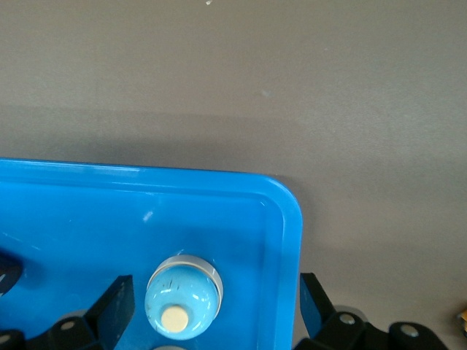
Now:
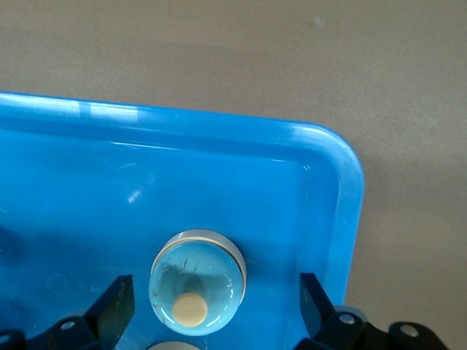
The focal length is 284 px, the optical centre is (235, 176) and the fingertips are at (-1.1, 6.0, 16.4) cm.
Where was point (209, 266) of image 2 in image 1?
[189, 284]
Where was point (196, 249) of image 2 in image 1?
[180, 272]
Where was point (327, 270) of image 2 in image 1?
[279, 284]
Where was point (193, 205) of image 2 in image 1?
[178, 236]
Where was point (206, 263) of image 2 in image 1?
[187, 283]
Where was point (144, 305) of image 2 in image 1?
[142, 316]
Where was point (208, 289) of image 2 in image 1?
[189, 303]
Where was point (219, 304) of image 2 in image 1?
[198, 314]
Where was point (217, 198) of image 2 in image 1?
[197, 230]
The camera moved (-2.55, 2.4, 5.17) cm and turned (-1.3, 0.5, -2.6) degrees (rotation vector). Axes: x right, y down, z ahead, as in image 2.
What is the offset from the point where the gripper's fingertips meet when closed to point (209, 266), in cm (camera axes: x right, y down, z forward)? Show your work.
In image 1: (189, 284)
Lens distortion: small
Without the rotation = (189, 284) rotated by (1.3, -0.5, 2.6) degrees = (182, 275)
Disparity in x = 182 - 209 = -27 px
Pixels from centre = 182 - 235 = -53 px
Depth = (focal length * move right - pixels from centre * move ahead) / disparity = (284 * (-2.55) - (-53) * 5.17) / (-27) = (-724.2 - (-274.01)) / (-27) = -450.19 / (-27) = 16.7 cm
Right of the camera = (x - centre x) * depth / focal length = (209 - 235) * 16.7 / 284 = -1.5 cm
Down from the camera = (y - centre y) * depth / focal length = (266 - 176) * 16.7 / 284 = 5.3 cm
Offset = (right, down, depth) - fingertips = (-1.5, 5.3, 16.7) - (-1.1, 6.0, 16.4) = (-0.4, -0.7, 0.3) cm
Between the fingers? yes
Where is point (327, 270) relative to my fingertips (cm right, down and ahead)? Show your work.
In image 1: (279, 284)
Lens distortion: small
Without the rotation = (279, 284) rotated by (1.3, -0.5, 2.6) degrees = (271, 278)
Disparity in x = 271 - 327 = -56 px
Pixels from centre = 271 - 235 = 36 px
Depth = (focal length * move right - pixels from centre * move ahead) / disparity = (284 * (-2.55) - 36 * 5.17) / (-56) = (-724.2 - 186.12) / (-56) = -910.32 / (-56) = 16.3 cm
Right of the camera = (x - centre x) * depth / focal length = (327 - 235) * 16.3 / 284 = 5.3 cm
Down from the camera = (y - centre y) * depth / focal length = (270 - 176) * 16.3 / 284 = 5.4 cm
Offset = (right, down, depth) - fingertips = (5.3, 5.4, 16.3) - (-1.1, 6.0, 16.4) = (6.4, -0.6, -0.1) cm
Between the fingers? no
